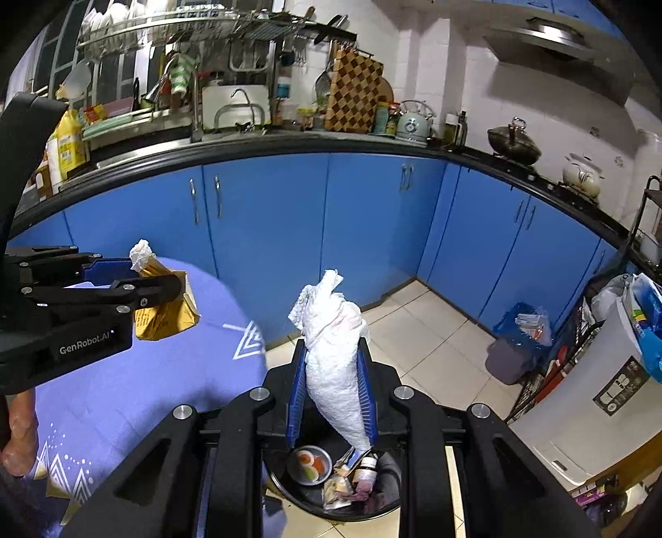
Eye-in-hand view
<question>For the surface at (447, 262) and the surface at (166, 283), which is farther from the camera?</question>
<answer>The surface at (447, 262) is more distant.</answer>
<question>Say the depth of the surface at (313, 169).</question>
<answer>68.2 cm or so.</answer>
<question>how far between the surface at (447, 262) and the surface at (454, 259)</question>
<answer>Estimated: 4.9 cm.</answer>
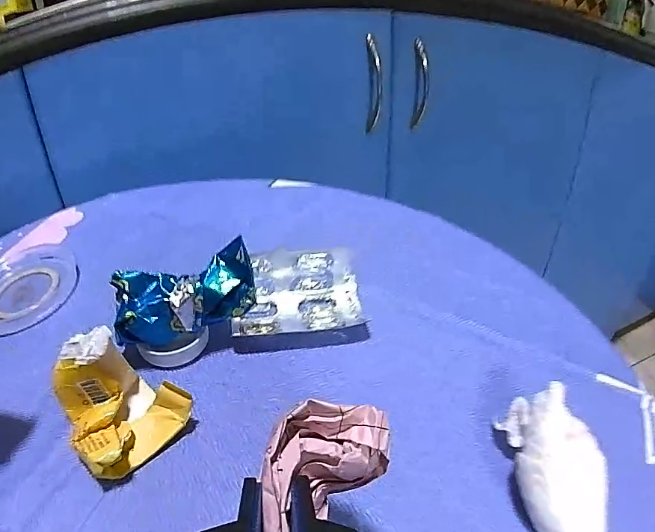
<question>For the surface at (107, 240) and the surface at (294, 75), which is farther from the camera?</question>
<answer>The surface at (294, 75) is more distant.</answer>
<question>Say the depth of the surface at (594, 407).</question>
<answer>20.6 cm or so.</answer>
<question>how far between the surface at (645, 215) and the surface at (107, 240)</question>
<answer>Estimated: 100.3 cm.</answer>
